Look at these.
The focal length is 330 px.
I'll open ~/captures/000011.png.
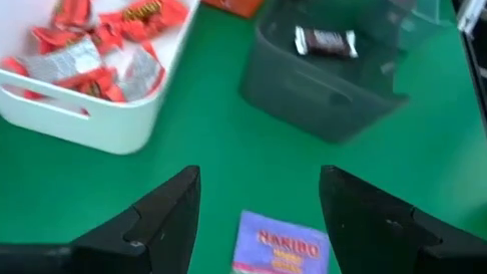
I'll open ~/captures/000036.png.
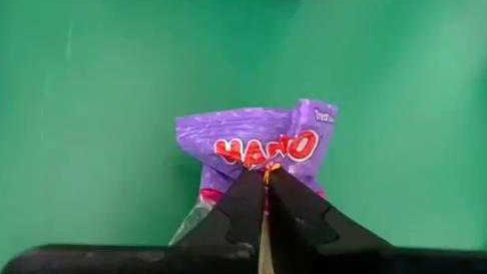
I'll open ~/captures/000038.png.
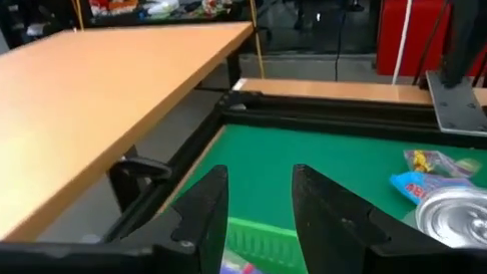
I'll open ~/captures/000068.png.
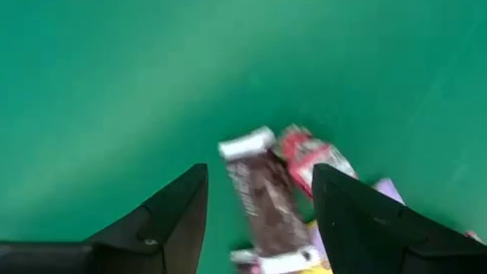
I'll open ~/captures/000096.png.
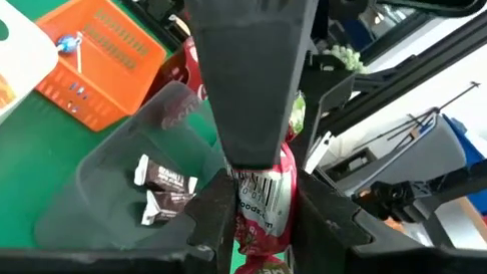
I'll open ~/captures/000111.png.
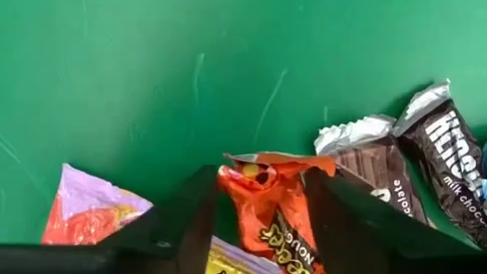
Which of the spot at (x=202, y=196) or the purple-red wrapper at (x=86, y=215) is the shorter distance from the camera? The spot at (x=202, y=196).
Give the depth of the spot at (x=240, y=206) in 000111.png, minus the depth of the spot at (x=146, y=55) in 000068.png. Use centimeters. -8.6 cm.
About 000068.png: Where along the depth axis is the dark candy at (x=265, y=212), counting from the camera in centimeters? Around 17.6 cm.
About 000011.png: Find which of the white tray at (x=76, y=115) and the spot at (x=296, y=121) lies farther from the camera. The spot at (x=296, y=121).
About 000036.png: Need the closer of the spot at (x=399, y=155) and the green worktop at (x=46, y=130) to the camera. The green worktop at (x=46, y=130).
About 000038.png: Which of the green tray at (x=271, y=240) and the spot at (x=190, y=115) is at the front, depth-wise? The green tray at (x=271, y=240).
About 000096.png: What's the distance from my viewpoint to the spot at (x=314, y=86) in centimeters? Around 16.0 cm.
